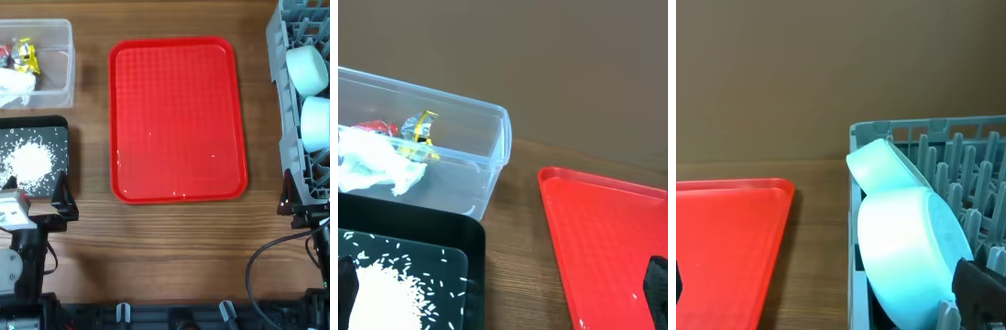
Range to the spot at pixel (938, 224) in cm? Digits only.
22.8
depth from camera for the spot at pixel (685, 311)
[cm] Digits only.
30.1
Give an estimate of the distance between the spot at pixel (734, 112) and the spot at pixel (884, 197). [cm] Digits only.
46.0
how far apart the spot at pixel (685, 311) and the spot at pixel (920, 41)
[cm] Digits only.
54.4
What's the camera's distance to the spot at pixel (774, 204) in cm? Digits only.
48.2
